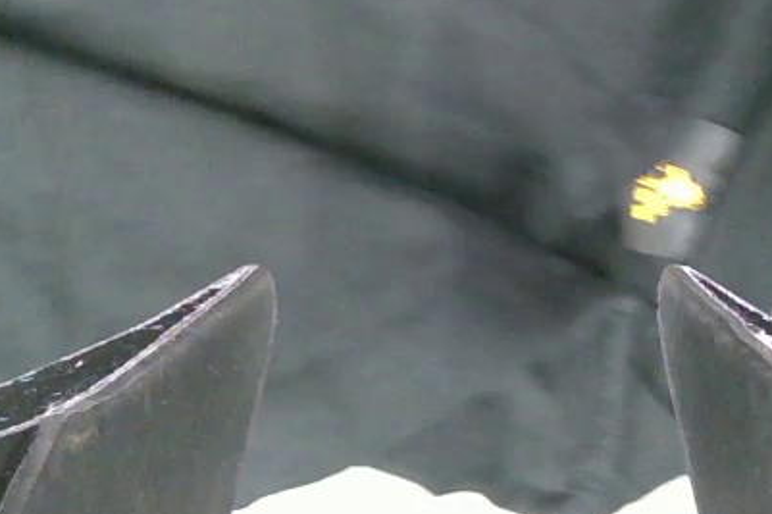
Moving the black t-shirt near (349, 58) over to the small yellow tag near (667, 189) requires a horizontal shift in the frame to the right.
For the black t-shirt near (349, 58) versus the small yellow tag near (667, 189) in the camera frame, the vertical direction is up.
